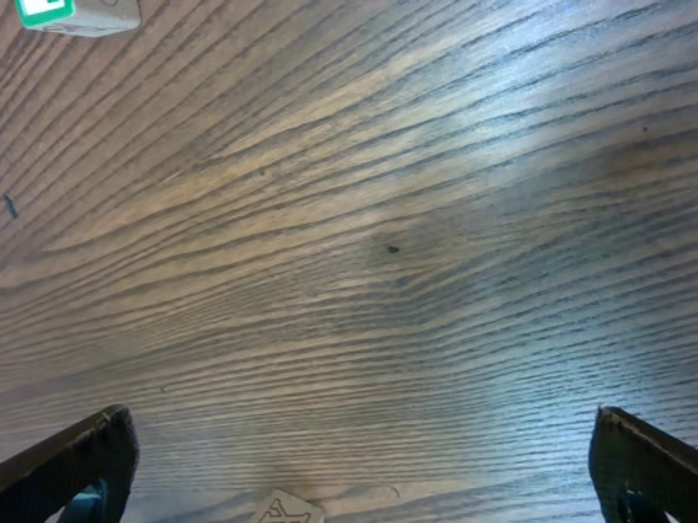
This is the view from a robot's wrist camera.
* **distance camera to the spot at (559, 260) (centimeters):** 15.4
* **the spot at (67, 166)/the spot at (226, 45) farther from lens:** spot at (67, 166)
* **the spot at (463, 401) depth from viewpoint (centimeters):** 18.5
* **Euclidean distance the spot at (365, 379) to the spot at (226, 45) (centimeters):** 14.5
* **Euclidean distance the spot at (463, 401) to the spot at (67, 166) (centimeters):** 21.7
